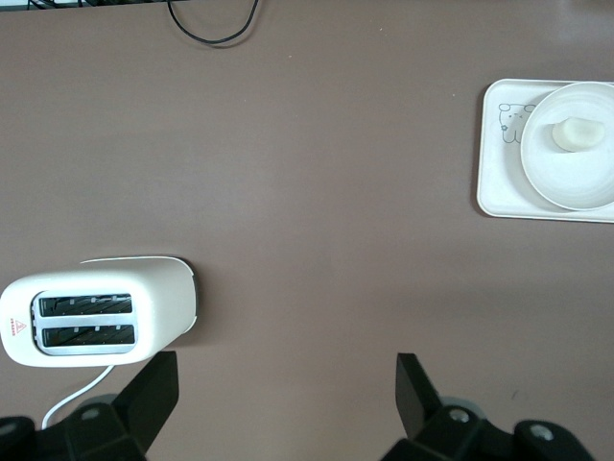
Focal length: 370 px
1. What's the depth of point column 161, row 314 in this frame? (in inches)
19.9 in
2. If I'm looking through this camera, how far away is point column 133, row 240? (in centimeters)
63.6 cm
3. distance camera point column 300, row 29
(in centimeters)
61.1 cm
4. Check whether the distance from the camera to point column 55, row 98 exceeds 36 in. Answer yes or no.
no
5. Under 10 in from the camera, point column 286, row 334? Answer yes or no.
no
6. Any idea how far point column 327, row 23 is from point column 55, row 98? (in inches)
18.9 in
